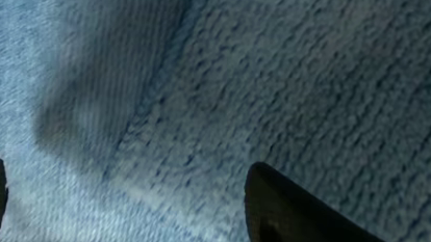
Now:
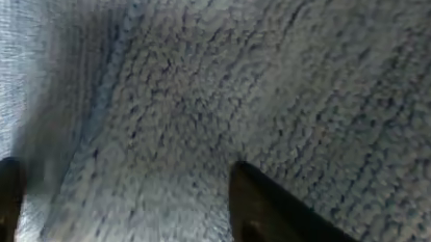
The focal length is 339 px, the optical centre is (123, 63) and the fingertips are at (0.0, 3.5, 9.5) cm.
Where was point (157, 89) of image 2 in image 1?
[225, 45]
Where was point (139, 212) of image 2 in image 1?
[196, 159]
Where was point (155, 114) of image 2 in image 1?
[220, 69]
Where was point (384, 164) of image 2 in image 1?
out of view
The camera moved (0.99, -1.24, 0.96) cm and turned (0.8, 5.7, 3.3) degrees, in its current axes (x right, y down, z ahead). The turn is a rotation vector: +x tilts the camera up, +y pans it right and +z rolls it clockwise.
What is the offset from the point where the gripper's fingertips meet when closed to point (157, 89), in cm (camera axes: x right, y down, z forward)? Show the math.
Same point in image 1: (225, 45)
Lens distortion: small
With the camera's turn undone = (225, 45) rotated by (-0.8, -5.7, -3.3) degrees = (188, 45)
Parallax in y = 45 - 89 = -44 px
Pixels from centre = 45 - 63 = -18 px
Depth = (focal length × move down - pixels from centre × move ahead) / parallax = (339 × (-1.24) - (-18) × 0.96) / (-44) = (-420.36 - (-17.28)) / (-44) = -403.08 / (-44) = 9.2 cm
Right of the camera = (x - centre x) × depth / focal length = (157 - 123) × 9.2 / 339 = 0.9 cm
Down from the camera = (y - centre y) × depth / focal length = (89 - 63) × 9.2 / 339 = 0.7 cm
From the fingertips = (right, down, depth) - fingertips = (0.9, 0.7, 9.2) - (0.0, 3.5, 9.5) = (0.9, -2.8, -0.3) cm
Between the fingers? no
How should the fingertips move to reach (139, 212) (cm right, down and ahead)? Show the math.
Same point in image 1: (196, 159)
Lens distortion: small
With the camera's turn undone = (196, 159) rotated by (-0.8, -5.7, -3.3) degrees = (167, 159)
Parallax in y = 159 - 212 = -53 px
Pixels from centre = 159 - 63 = 96 px
Depth = (focal length × move down - pixels from centre × move ahead) / parallax = (339 × (-1.24) - 96 × 0.96) / (-53) = (-420.36 - 92.16) / (-53) = -512.52 / (-53) = 9.7 cm
Right of the camera = (x - centre x) × depth / focal length = (139 - 123) × 9.7 / 339 = 0.5 cm
Down from the camera = (y - centre y) × depth / focal length = (212 - 63) × 9.7 / 339 = 4.3 cm
From the fingertips = (right, down, depth) - fingertips = (0.5, 4.3, 9.7) - (0.0, 3.5, 9.5) = (0.5, 0.8, 0.2) cm
Between the fingers? yes
